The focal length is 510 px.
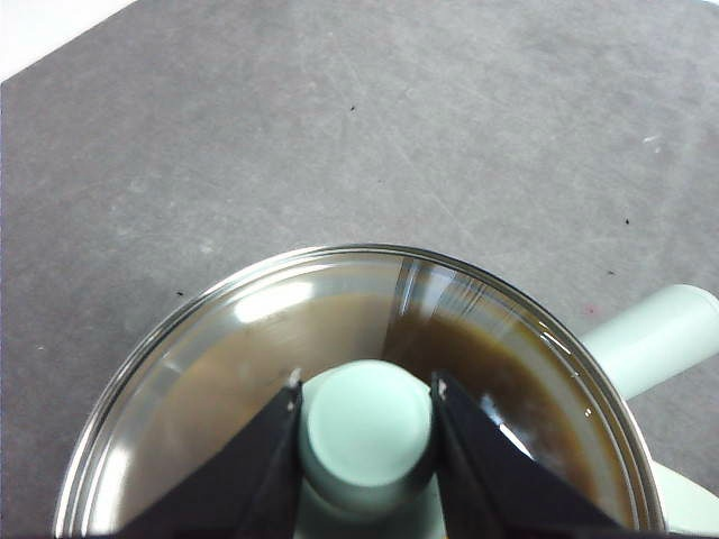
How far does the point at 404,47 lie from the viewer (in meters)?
0.51

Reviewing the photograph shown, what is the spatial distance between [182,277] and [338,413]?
0.889 ft

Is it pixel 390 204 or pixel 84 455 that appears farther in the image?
pixel 390 204

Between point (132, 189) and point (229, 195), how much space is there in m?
0.07

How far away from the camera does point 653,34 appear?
0.53 metres

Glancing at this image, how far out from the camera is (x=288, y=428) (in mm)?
98

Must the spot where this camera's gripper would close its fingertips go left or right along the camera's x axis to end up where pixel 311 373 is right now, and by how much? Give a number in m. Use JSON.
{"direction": "left", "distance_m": 0.019}

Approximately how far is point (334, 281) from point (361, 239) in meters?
0.20

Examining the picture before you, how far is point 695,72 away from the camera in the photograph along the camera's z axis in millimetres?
497

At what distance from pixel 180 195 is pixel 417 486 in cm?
34.2

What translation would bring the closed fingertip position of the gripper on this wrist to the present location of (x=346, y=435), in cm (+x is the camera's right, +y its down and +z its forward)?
(-0.5, 0.4, -2.0)

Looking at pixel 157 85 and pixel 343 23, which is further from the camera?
pixel 343 23

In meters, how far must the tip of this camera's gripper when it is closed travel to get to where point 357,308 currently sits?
0.06

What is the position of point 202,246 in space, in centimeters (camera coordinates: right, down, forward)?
(-11.8, -1.7, 36.4)

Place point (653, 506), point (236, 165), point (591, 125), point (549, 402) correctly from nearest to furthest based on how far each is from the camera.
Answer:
1. point (653, 506)
2. point (549, 402)
3. point (236, 165)
4. point (591, 125)

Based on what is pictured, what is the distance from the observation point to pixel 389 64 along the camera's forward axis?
0.49 metres

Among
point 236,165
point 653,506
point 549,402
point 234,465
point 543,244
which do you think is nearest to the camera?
point 234,465

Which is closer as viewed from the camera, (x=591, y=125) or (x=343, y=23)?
(x=591, y=125)

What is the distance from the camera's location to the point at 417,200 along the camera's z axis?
395mm

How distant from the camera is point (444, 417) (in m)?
0.10

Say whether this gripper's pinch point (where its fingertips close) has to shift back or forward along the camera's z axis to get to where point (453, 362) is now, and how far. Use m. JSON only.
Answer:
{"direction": "forward", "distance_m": 0.050}

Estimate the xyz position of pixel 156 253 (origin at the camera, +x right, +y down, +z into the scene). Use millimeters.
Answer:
(-148, -12, 359)

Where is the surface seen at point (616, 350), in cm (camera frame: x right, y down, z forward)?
(9.4, 3.1, 19.4)

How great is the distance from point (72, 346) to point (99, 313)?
25 millimetres

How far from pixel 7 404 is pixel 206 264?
5.48 inches

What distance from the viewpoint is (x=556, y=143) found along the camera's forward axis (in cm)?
43.4

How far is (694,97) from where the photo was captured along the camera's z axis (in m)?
0.47
